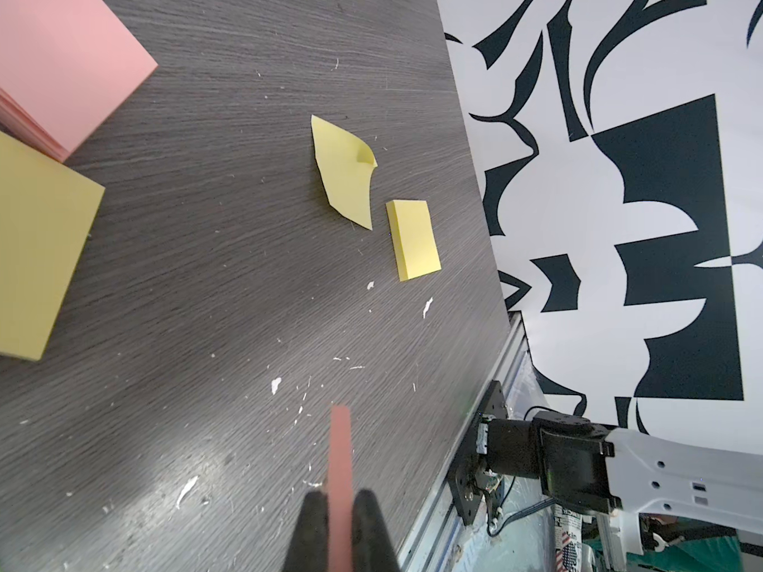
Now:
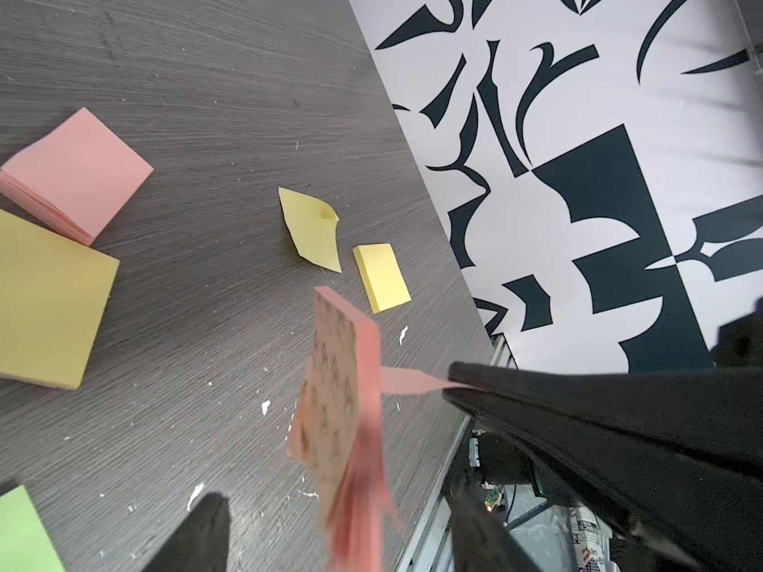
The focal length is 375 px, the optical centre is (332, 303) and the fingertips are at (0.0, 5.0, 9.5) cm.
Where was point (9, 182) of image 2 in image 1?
out of view
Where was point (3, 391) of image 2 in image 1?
out of view
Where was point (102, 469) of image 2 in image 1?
[70, 461]
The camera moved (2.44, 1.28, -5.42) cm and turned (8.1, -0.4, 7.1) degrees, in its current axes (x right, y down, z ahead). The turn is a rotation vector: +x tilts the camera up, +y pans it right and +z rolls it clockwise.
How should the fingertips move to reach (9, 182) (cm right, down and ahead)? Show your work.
Same point in image 1: out of view, so can't triangulate
Depth by eye ≈ 19.3 cm
Right of the camera ≈ -16.7 cm
Down from the camera ≈ -5.9 cm
Offset = (right, down, depth) − fingertips = (-16.7, -5.9, 19.3) − (0.0, 5.0, 9.5) = (-16.7, -10.9, 9.8) cm
Would the fingertips close on that exact spot? no
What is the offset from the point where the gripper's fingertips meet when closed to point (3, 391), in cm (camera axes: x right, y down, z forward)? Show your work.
Same point in image 1: out of view, so can't triangulate
Depth by eye ≈ 17.8 cm
Right of the camera ≈ -15.7 cm
Down from the camera ≈ 3.9 cm
Offset = (right, down, depth) − fingertips = (-15.7, 3.9, 17.8) − (0.0, 5.0, 9.5) = (-15.7, -1.1, 8.3) cm
Would the fingertips close on that exact spot? no
